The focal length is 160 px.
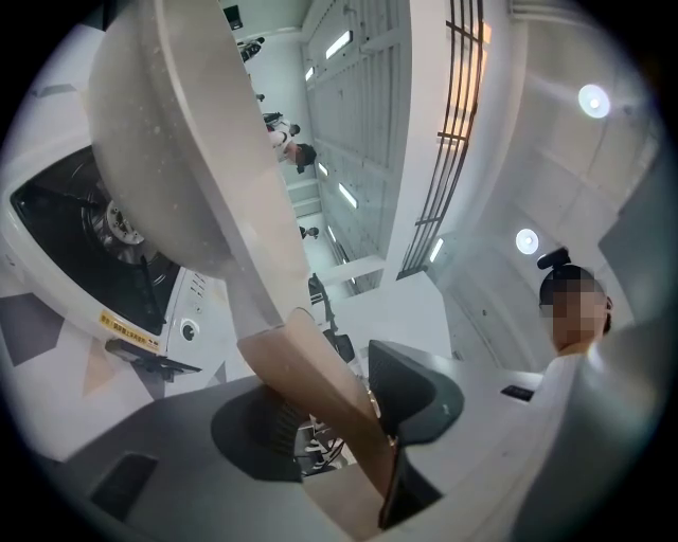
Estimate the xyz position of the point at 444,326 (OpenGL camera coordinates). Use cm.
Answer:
(236.3, -126.5, -311.0)

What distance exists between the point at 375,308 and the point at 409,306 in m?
0.797

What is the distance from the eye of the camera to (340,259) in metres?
5.266

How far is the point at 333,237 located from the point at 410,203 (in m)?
3.703

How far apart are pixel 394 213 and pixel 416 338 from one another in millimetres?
2579

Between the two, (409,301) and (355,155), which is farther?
(409,301)

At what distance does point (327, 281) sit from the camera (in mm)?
2901

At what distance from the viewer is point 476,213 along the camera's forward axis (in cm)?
264.7

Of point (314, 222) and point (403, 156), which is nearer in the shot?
point (403, 156)

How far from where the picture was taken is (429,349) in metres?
2.900

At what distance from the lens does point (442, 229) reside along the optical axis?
10.365ft

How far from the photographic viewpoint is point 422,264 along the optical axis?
3941mm

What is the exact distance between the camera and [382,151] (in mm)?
2236

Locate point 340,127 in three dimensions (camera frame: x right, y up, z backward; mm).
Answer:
(29, 3447, -3077)

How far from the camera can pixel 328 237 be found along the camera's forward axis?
18.396 feet

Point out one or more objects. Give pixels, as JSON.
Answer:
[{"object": "pan", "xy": [180, 137]}, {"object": "handle", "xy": [317, 391]}]

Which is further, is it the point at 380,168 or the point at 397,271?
the point at 397,271

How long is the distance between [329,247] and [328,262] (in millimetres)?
589
